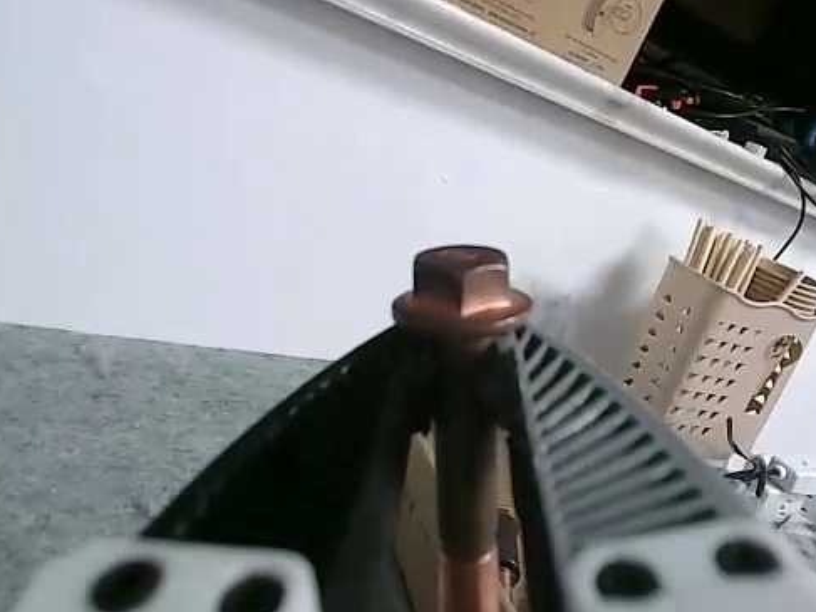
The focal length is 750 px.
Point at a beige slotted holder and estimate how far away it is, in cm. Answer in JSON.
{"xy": [716, 354], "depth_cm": 57.8}
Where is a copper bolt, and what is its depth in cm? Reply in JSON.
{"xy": [463, 304], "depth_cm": 12.2}
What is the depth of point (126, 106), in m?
0.418
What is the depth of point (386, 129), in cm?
50.4
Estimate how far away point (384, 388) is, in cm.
11.1
